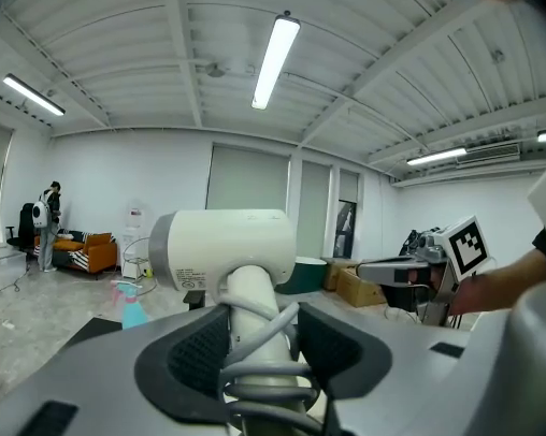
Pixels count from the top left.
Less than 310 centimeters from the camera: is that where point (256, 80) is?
yes
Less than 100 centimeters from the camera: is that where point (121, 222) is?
no
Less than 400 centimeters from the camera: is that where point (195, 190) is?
yes
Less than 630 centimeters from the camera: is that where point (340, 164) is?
yes
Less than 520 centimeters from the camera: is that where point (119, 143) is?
yes
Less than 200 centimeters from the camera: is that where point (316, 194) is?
no
